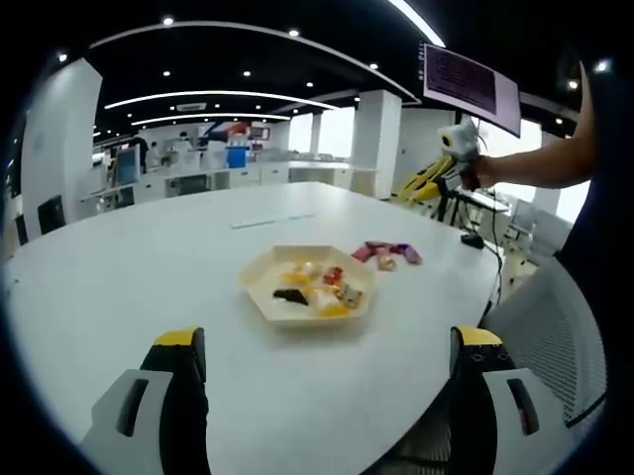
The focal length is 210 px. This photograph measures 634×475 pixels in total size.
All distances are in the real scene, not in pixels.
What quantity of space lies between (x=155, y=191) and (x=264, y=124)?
4806 millimetres

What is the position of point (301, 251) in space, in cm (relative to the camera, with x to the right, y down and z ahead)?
(-4.7, 2.0, 40.8)

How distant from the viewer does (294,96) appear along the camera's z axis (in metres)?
4.681

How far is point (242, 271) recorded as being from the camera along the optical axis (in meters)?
0.308

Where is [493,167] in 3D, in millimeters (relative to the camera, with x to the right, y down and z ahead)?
(335, -147, 297)

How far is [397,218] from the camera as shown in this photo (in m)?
0.790

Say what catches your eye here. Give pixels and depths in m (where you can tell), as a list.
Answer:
- snack bars [386, 254]: 0.447 m
- big white table [149, 257]: 0.353 m
- grey mesh chair [555, 336]

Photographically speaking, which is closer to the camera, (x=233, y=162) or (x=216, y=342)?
(x=216, y=342)

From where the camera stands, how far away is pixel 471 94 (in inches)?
23.53

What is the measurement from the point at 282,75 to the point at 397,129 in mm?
2797

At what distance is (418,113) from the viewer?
404.0cm

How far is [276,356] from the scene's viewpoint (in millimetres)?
213

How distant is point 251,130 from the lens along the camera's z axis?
15.556 feet

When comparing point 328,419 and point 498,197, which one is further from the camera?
point 498,197

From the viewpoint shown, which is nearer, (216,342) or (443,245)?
(216,342)

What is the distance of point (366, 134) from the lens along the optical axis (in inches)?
158.04

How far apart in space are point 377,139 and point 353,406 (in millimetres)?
4416

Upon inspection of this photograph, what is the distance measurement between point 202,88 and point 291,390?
5.702 m
